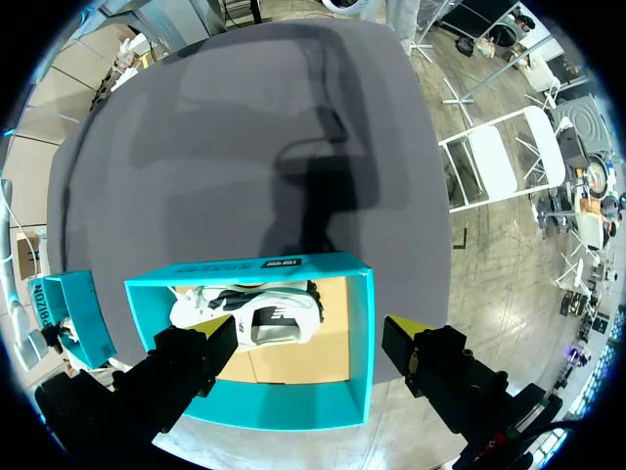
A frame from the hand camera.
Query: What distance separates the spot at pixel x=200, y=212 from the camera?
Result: Approx. 35.9 centimeters.
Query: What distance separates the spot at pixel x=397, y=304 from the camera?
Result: Approx. 37.7 centimeters.
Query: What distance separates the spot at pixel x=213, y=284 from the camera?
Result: Approx. 22.8 centimeters.
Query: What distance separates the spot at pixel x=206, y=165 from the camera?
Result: Approx. 35.3 centimeters.
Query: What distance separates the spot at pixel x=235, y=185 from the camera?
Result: Approx. 35.7 centimeters.
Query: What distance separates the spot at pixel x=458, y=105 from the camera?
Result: Approx. 110.1 centimeters.
